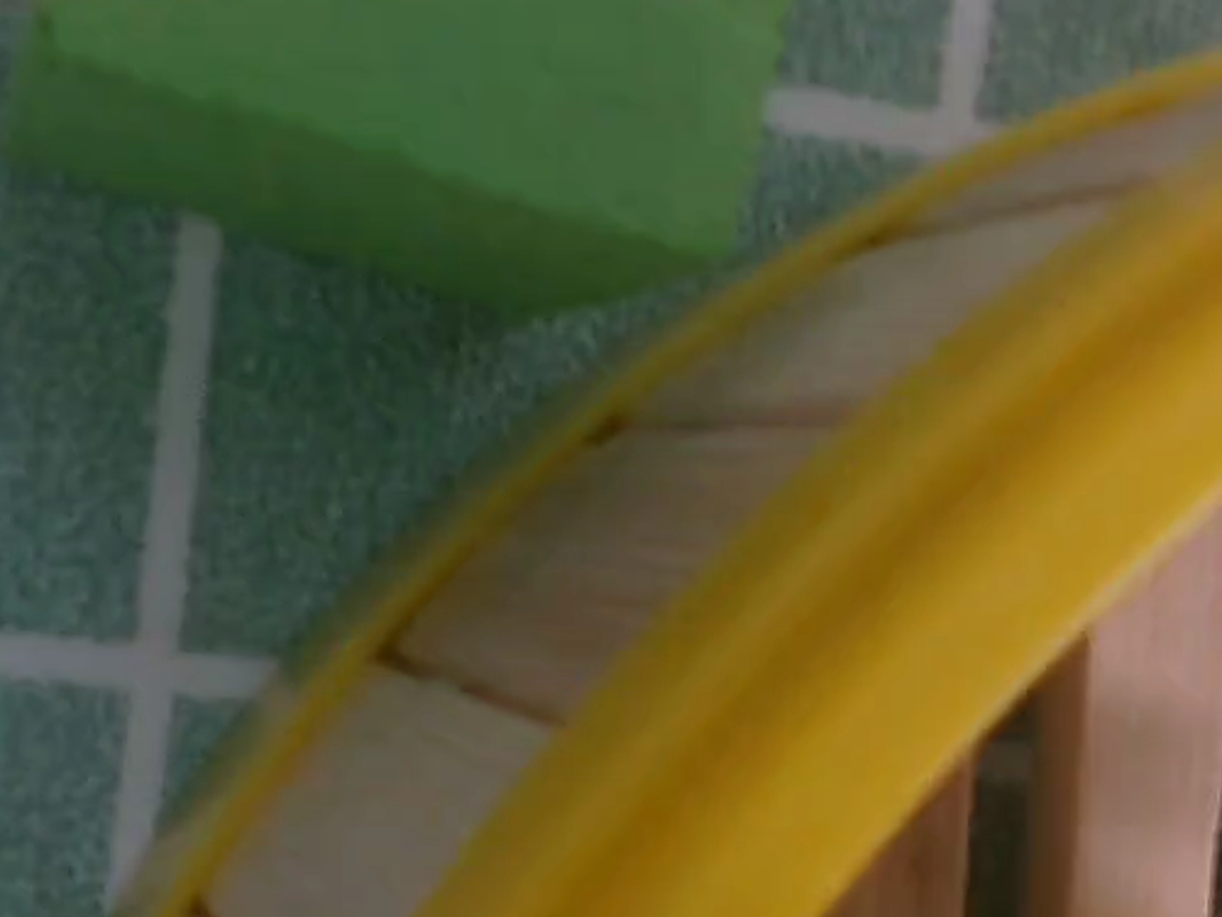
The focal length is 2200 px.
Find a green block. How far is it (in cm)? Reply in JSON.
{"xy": [414, 52], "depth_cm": 9.9}
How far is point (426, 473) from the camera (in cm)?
13.7
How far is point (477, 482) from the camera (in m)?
0.13
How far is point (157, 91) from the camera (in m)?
0.10
